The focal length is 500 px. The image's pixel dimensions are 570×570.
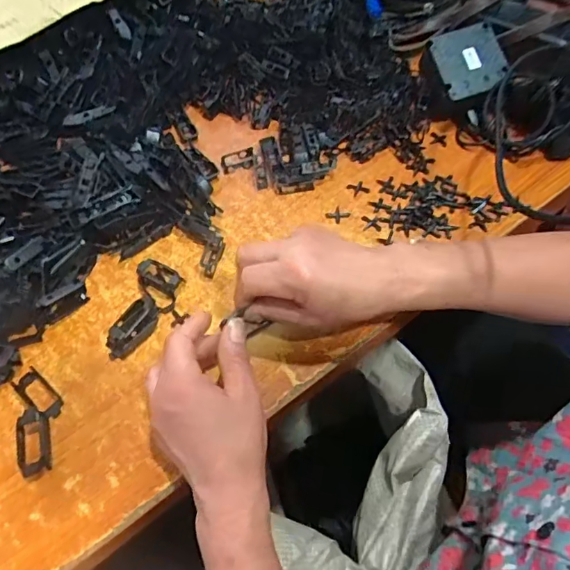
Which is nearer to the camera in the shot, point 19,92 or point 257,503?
point 257,503

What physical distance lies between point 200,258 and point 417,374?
250mm

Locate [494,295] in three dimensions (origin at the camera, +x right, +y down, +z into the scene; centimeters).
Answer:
(16.2, 0.8, 38.4)

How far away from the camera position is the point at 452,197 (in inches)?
19.87

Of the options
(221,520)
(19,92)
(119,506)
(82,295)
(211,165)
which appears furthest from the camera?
(19,92)

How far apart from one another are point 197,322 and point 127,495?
5.41 inches

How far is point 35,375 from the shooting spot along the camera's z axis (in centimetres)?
43.1

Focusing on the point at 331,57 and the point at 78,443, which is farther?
the point at 331,57

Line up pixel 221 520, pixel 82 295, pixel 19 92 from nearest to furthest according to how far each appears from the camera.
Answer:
pixel 221 520 → pixel 82 295 → pixel 19 92

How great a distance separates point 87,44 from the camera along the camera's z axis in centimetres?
61.7

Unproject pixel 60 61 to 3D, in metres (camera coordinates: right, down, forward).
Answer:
(-0.278, -0.277, 0.616)

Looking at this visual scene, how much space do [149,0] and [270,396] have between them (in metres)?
0.563

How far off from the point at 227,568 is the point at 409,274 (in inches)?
9.15

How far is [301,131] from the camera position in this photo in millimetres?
566

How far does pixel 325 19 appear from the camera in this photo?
2.049 ft

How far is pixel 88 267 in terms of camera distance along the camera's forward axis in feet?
1.607

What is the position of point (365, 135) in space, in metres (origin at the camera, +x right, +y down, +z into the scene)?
(0.089, -0.167, 0.554)

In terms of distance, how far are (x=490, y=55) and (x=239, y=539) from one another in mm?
531

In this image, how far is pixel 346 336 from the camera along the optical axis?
0.425 m

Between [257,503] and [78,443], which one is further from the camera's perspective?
[78,443]

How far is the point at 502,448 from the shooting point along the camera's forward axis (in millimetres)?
545

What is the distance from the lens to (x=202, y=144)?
58.8 cm

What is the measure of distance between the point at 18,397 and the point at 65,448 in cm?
7.0
